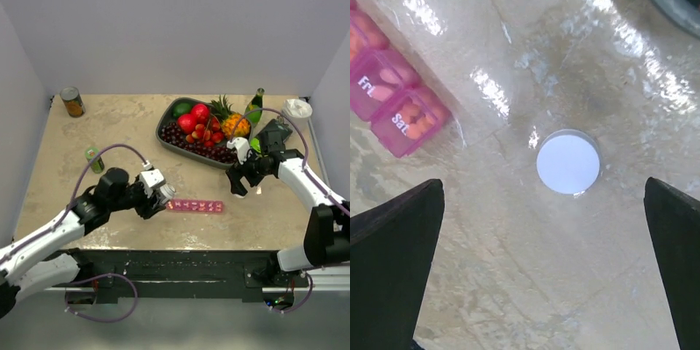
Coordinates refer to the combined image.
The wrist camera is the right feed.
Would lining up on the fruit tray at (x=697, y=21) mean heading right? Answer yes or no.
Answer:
yes
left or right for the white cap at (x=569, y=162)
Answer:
right
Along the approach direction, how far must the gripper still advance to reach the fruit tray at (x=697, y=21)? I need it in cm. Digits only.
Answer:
3.9
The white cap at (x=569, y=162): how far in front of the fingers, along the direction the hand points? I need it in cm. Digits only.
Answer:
4.4
